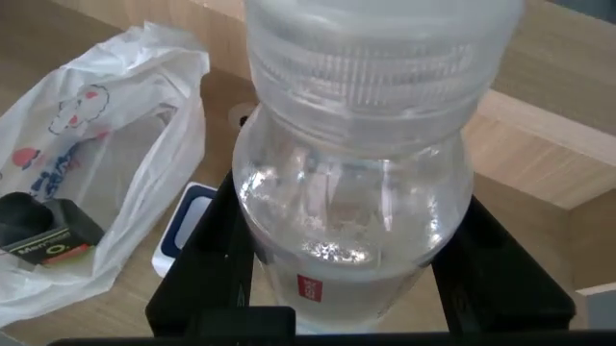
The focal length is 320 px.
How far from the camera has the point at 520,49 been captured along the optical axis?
214 mm

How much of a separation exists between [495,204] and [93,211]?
54.6 centimetres

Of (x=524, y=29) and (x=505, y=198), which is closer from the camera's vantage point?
(x=524, y=29)

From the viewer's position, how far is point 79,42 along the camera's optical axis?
18.52 inches

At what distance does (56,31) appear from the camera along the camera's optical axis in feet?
1.558

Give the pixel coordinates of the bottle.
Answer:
[356,183]

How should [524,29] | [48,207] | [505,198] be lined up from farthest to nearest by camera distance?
[505,198], [48,207], [524,29]

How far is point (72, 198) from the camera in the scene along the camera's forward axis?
420mm

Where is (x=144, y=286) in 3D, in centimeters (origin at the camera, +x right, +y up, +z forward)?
(-19.0, -13.3, 36.7)

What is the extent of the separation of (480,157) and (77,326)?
1.730 ft

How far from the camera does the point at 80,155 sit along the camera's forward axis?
1.465 feet

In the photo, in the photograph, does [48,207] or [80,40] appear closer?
[48,207]

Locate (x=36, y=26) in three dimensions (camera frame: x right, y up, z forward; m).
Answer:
(-0.412, 0.224, 0.474)

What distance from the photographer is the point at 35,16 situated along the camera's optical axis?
483 mm

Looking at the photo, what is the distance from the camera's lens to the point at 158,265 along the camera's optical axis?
348 millimetres

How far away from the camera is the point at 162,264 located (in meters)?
0.347

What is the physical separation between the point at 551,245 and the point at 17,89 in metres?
0.742

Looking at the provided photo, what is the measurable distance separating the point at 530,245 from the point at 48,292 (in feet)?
1.861
